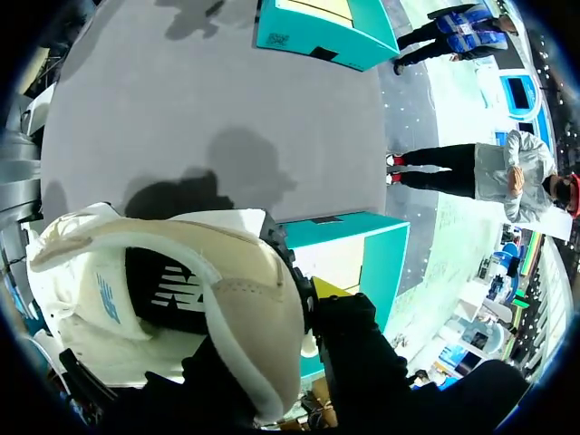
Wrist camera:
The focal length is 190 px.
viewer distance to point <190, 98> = 11in
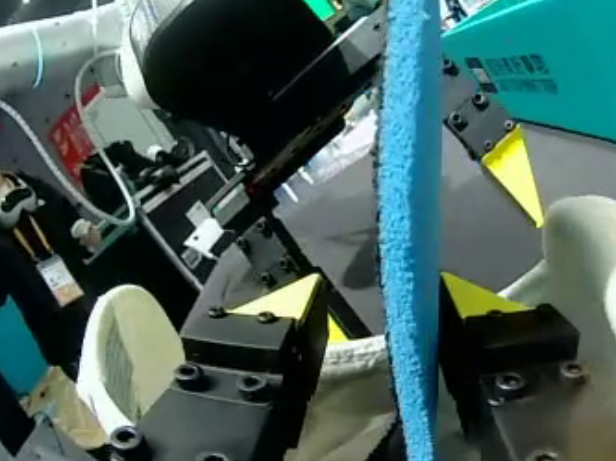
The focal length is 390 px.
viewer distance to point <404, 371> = 3in
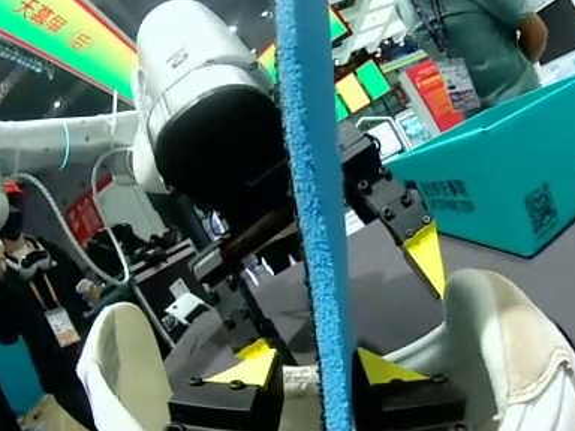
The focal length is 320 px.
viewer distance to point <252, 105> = 6in
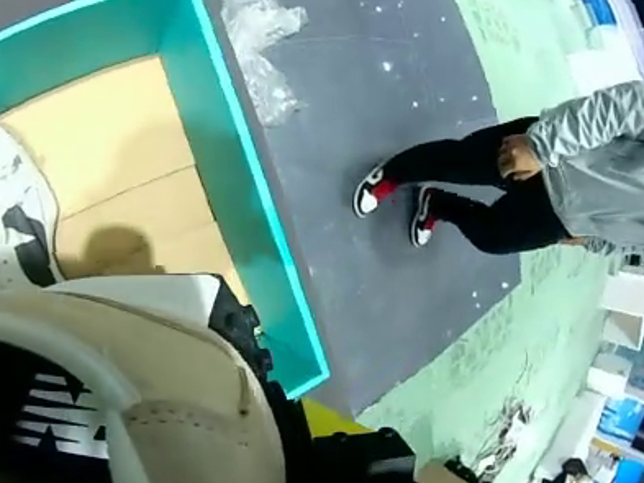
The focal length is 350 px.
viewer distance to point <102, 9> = 7in
